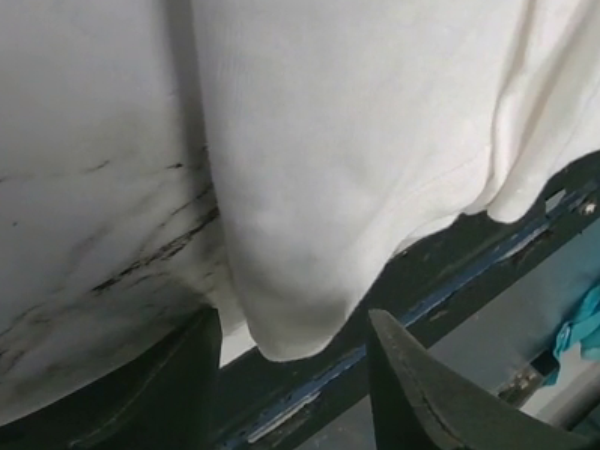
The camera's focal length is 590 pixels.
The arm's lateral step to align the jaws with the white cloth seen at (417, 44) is 1.1 inches right.
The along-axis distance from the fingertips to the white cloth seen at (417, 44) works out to 1.3 inches.
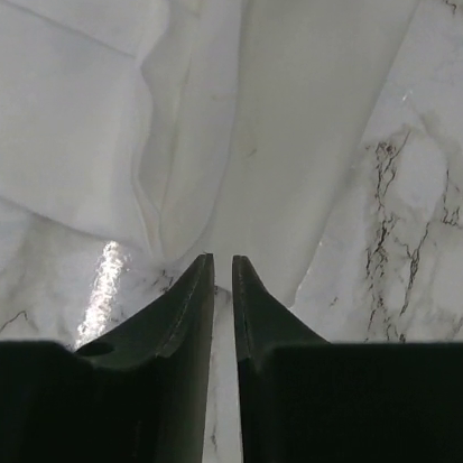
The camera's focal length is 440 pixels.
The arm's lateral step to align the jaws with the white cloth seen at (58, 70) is 2.9 inches left.
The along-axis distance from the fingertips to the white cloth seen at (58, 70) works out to 3.5 inches.
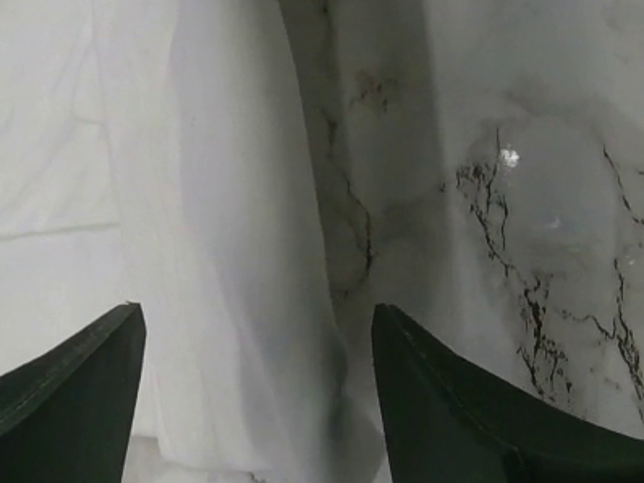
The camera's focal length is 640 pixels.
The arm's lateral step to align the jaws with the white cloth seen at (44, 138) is 3.7 inches left.
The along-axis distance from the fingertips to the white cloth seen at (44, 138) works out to 4.9 inches.
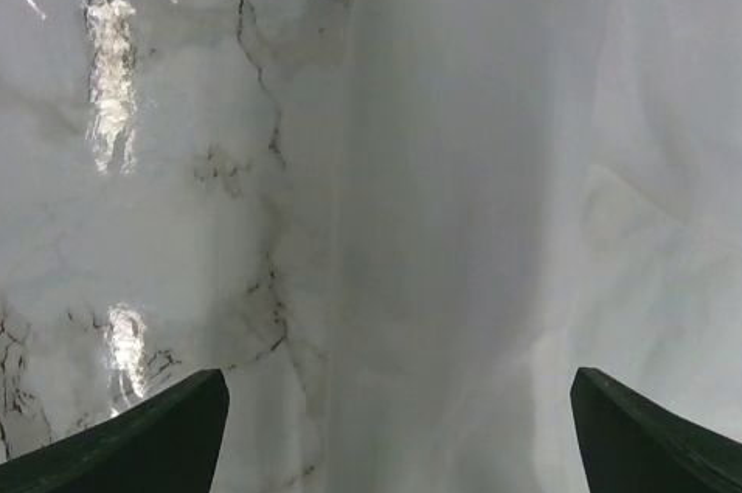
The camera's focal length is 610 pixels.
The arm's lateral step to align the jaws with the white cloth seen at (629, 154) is 2.9 inches right.
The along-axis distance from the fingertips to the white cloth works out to 3.3 inches.
